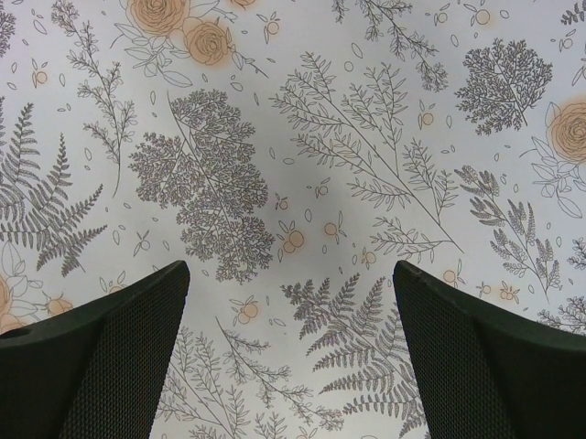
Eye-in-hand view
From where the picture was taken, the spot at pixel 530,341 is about 7.0 centimeters away.
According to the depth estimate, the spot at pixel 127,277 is 25.2 centimeters from the camera.
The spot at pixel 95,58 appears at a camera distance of 23.7 centimeters.
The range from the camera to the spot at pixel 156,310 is 11.5 centimeters.
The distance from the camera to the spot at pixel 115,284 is 25.2 centimeters.
